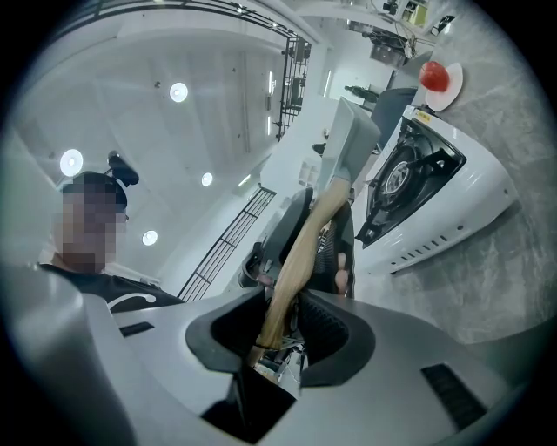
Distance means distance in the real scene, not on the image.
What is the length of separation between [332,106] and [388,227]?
3.83 metres

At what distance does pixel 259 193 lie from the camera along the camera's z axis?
570.0cm

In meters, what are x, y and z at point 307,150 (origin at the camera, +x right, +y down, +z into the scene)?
(0.804, -2.186, 3.621)

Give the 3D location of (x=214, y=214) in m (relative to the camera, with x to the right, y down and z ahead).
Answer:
(-2.656, -0.324, 4.916)

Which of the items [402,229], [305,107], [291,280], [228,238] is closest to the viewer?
[291,280]

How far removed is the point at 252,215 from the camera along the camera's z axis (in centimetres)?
506.8

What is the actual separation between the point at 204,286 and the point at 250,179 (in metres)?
4.83

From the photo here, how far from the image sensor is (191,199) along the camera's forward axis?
4.25 meters

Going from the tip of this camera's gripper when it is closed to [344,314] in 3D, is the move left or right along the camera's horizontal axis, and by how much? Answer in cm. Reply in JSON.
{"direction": "right", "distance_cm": 4.1}

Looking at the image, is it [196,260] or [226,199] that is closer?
[196,260]

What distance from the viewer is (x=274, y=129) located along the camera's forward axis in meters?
5.34

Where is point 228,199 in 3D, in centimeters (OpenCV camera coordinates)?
(-225.1, -98.3, 536.3)

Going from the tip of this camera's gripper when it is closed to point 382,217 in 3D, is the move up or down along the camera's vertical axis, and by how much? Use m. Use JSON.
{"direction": "up", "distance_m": 0.062}

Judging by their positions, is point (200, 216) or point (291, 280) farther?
point (200, 216)

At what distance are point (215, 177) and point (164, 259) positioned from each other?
3.65 metres

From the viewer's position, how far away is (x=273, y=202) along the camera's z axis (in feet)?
17.83

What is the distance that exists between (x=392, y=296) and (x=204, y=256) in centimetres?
480.3

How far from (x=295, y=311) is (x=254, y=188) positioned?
6.05 meters

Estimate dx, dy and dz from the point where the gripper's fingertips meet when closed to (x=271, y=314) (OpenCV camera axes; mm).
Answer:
(0, 17, -17)

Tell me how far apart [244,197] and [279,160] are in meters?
2.19

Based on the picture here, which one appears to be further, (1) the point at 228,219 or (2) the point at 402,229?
(1) the point at 228,219

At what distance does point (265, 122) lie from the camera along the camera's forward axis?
534.8cm

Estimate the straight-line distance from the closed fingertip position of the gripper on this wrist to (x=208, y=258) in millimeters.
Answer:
4697

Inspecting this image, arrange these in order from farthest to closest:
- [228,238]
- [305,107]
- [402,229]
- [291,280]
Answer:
1. [228,238]
2. [305,107]
3. [402,229]
4. [291,280]

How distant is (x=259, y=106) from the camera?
467.0 centimetres

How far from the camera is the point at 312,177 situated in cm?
416.2

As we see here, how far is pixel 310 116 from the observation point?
291.4 cm
